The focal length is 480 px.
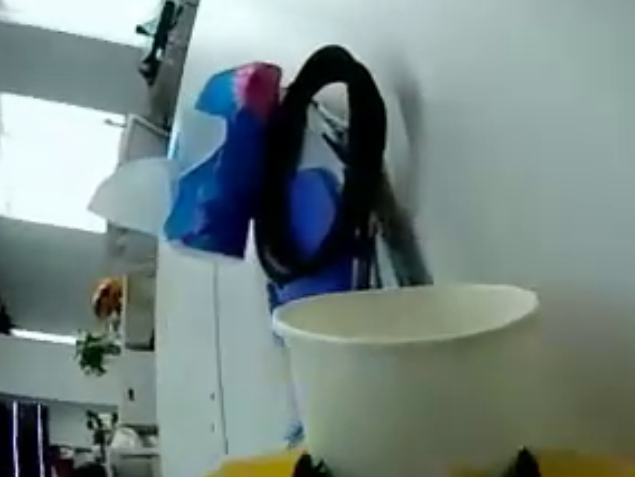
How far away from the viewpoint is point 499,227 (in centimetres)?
16.1

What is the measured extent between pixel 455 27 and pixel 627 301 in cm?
15.0

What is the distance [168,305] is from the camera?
2.834ft

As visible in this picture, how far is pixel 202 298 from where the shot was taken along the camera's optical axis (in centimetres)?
59.0

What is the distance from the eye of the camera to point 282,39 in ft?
1.487

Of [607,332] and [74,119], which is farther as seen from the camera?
[74,119]

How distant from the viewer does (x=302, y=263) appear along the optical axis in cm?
25.2

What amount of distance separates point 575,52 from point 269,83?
8.72 inches

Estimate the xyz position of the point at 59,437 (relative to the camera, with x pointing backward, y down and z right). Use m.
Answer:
(-5.013, 2.433, -3.433)

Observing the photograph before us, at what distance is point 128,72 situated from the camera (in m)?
2.868

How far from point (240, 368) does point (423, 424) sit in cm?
35.4

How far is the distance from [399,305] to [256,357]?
26.6cm

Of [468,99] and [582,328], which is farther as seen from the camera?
[468,99]

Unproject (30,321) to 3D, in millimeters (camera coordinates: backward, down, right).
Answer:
(-5679, 1111, -4097)

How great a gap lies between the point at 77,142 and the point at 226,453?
3.763 metres

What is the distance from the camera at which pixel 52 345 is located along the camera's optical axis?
537.9 cm

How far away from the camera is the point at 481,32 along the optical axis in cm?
18.3

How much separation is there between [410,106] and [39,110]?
12.526 feet

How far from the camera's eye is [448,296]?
132mm

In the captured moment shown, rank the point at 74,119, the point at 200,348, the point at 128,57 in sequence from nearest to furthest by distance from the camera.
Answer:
the point at 200,348, the point at 128,57, the point at 74,119

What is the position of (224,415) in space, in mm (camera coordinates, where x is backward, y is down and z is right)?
(-454, 176, -101)

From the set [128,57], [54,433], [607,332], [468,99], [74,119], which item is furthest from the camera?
[54,433]

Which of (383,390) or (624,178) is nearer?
(383,390)
